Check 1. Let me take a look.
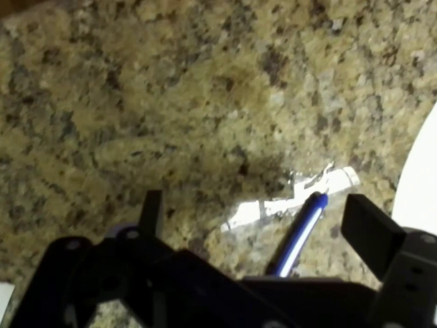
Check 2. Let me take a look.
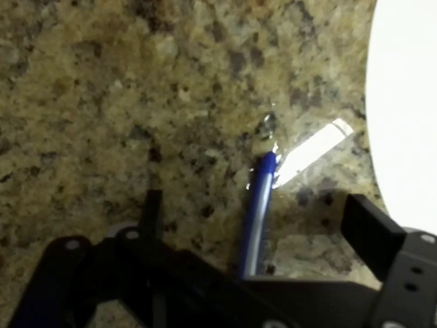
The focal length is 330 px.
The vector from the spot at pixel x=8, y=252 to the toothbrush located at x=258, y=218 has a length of 12.2 centimetres.
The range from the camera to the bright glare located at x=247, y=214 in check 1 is 22.7 centimetres.
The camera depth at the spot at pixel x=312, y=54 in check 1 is 22.0 centimetres.
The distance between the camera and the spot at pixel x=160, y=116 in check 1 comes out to 21.7 centimetres.
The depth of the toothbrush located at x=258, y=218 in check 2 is 16.1 centimetres.
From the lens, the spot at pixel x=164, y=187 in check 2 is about 16.1 centimetres away.
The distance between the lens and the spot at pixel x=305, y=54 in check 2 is 16.3 centimetres.
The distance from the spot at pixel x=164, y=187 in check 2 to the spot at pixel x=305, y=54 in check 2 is 9.3 centimetres.
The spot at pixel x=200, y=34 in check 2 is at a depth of 15.6 centimetres.
